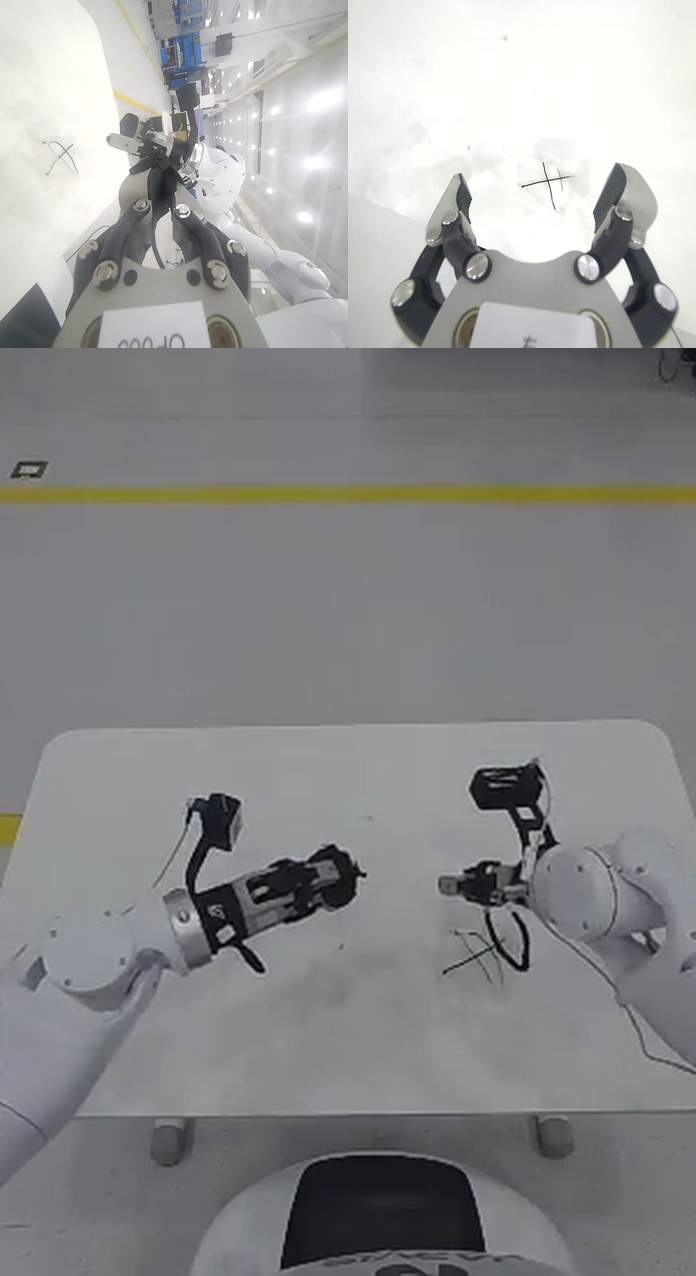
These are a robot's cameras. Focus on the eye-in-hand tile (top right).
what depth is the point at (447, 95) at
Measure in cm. Looks like 29.9 cm.
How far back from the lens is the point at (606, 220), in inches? Somewhere near 3.0 in.
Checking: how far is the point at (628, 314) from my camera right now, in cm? 5.9 cm or so.
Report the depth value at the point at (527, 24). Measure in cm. I'd estimate 22.2 cm.
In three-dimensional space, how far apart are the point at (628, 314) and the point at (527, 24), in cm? That's roughly 34.4 cm.
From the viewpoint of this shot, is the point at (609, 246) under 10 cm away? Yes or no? Yes
